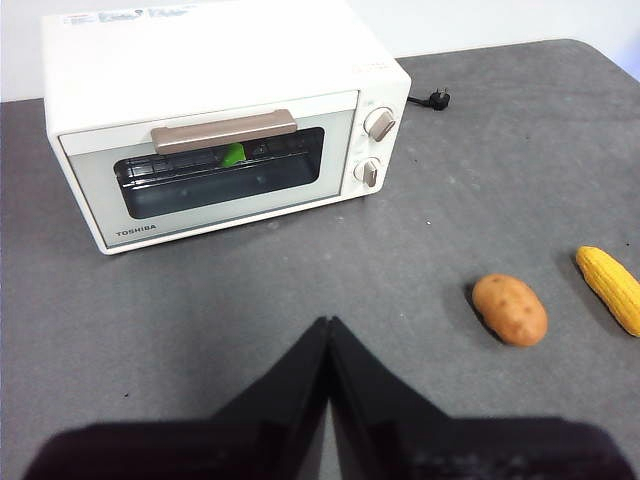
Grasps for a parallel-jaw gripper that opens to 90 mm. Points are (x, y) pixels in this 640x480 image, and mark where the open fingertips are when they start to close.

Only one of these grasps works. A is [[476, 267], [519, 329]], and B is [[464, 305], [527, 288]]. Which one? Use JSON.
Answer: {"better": "B", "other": "finger_hits_object"}

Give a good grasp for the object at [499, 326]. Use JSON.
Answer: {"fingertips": [[488, 334], [549, 330]]}

